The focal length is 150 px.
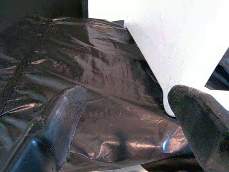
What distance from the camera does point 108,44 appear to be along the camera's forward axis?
0.434m

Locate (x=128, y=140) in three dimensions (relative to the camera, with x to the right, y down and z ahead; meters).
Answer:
(0.019, 0.084, 0.222)

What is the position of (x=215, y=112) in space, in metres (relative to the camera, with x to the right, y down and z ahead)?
(0.044, 0.012, 0.064)

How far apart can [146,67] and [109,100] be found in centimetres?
17.1

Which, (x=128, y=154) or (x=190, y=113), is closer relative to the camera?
(x=190, y=113)

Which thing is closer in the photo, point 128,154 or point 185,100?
point 185,100

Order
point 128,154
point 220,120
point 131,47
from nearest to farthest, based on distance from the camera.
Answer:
point 220,120 < point 128,154 < point 131,47

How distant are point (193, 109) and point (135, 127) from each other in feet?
0.550

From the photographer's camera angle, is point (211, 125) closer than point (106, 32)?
Yes

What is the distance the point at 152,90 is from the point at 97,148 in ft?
0.541

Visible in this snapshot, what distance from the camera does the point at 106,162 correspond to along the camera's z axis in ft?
0.727

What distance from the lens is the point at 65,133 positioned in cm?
7.0

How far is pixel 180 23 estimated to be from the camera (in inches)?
9.88

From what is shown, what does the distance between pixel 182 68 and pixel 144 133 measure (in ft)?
0.412

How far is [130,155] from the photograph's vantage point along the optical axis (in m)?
0.225

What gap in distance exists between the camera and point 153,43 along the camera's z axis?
35.2 centimetres

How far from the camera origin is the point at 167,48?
0.293 meters

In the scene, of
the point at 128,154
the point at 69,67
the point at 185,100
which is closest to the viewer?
the point at 185,100

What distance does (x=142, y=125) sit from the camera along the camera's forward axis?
9.39 inches

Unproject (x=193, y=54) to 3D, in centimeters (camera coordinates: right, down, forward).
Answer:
(12.2, -5.0, 22.7)

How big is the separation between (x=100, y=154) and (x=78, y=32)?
384mm

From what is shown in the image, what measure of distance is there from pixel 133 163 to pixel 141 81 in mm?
169

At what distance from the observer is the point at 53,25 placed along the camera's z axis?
1.577ft
